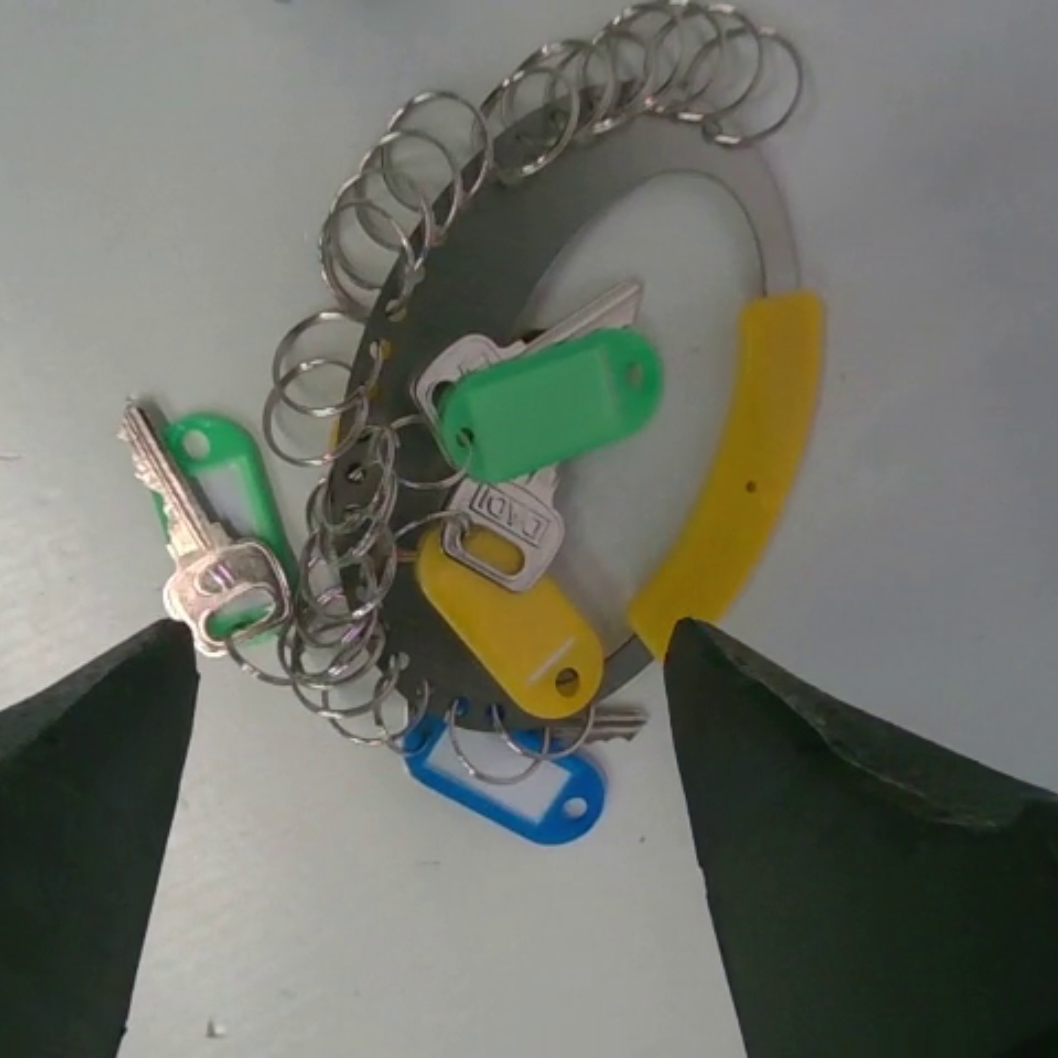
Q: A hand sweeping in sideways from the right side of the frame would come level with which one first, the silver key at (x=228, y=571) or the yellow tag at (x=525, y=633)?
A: The yellow tag.
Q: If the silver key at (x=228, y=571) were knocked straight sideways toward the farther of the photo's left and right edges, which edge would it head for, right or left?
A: Right.
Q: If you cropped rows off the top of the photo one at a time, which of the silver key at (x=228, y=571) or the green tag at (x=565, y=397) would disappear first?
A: The green tag.
